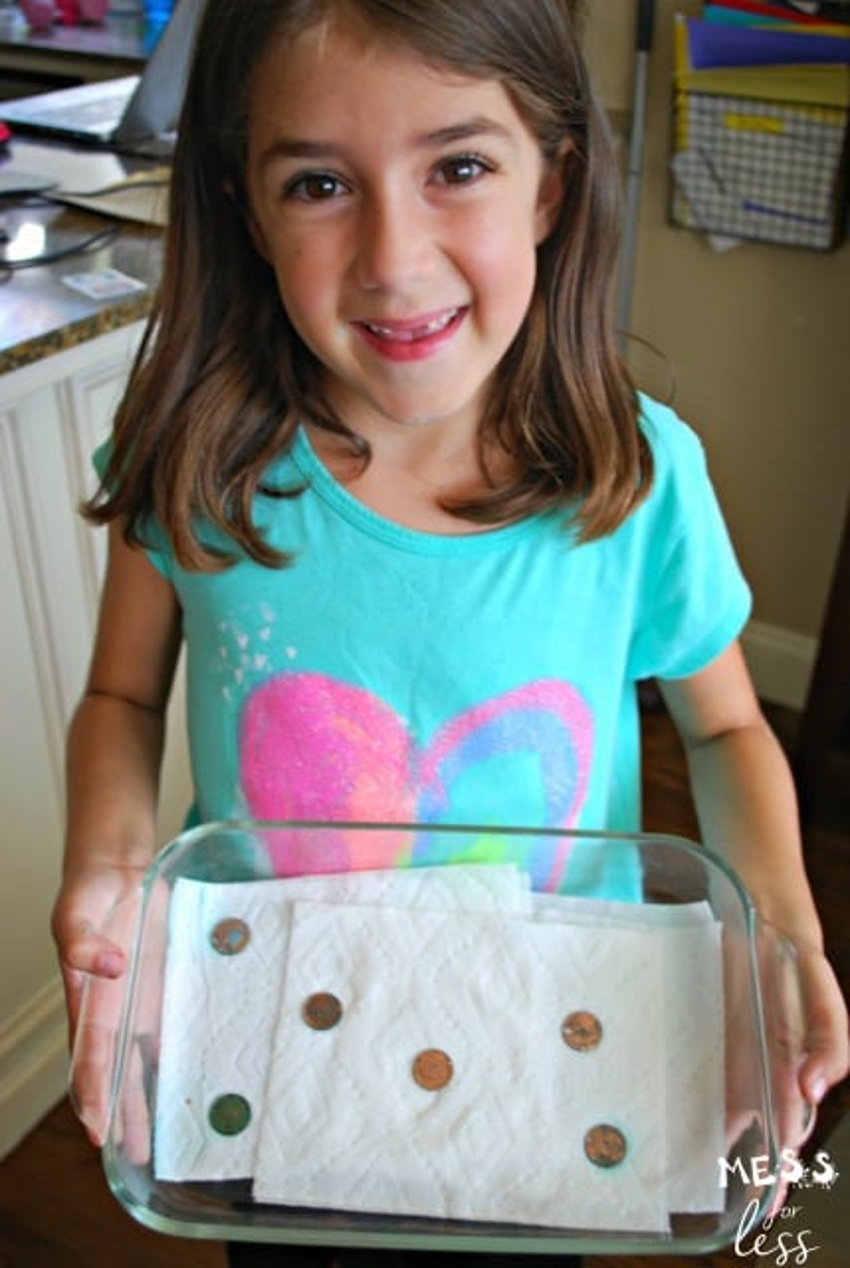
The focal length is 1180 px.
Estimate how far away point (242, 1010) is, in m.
0.69
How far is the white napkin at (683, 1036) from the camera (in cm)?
67.3
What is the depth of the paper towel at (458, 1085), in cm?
65.6
